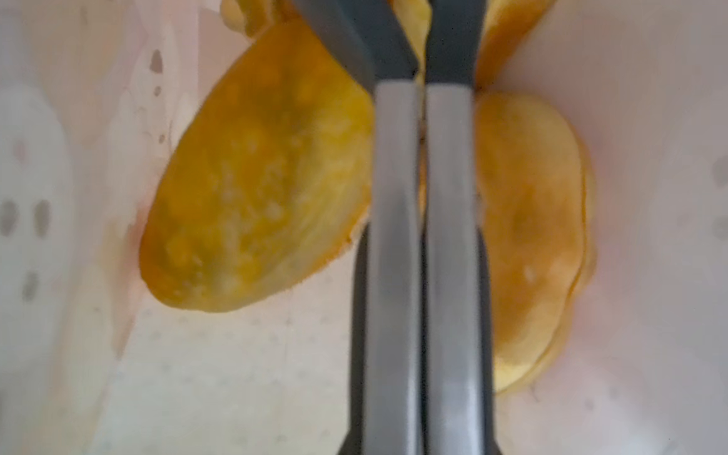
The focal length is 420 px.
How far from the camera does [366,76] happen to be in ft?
0.254

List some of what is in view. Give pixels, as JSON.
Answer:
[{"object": "fake bread", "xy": [263, 171]}]

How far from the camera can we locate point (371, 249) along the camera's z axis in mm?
71

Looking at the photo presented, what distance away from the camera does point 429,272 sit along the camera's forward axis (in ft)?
0.229

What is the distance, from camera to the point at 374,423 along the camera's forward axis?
6.6 centimetres

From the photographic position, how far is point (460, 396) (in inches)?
2.59

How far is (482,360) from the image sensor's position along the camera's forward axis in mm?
67
